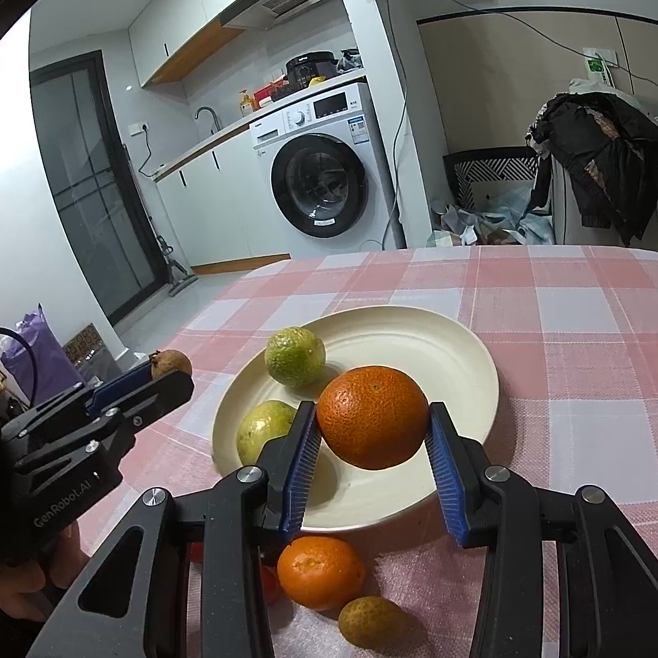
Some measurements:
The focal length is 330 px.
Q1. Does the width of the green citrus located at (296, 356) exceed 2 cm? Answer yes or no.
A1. yes

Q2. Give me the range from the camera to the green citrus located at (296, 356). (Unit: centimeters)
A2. around 23.6 cm

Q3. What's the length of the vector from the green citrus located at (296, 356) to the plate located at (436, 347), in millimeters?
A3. around 107 mm

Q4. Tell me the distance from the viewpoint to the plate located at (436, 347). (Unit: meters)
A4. around 0.251 m

